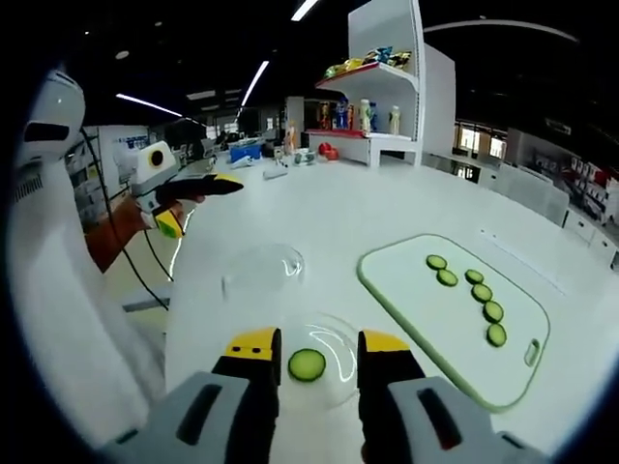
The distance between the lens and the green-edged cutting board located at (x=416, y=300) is 0.21 m.
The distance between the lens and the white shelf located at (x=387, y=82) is 0.87 m.
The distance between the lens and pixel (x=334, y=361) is 0.16 m.
